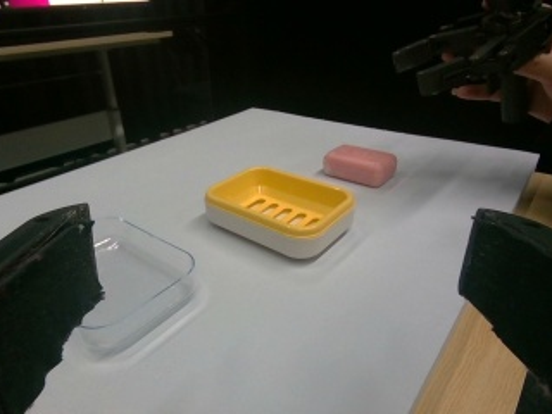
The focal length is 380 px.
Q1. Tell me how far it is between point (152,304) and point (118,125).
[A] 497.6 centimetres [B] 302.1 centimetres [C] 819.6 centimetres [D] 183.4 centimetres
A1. [D] 183.4 centimetres

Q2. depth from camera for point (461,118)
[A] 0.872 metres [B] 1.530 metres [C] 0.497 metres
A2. [A] 0.872 metres

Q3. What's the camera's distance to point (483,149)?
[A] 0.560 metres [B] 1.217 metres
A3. [A] 0.560 metres

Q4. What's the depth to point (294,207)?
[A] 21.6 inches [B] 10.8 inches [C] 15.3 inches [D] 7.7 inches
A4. [C] 15.3 inches

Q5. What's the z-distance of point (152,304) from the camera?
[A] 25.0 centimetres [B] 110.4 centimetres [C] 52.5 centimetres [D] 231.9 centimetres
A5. [A] 25.0 centimetres

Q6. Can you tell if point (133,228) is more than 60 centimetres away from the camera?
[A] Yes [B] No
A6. [B] No

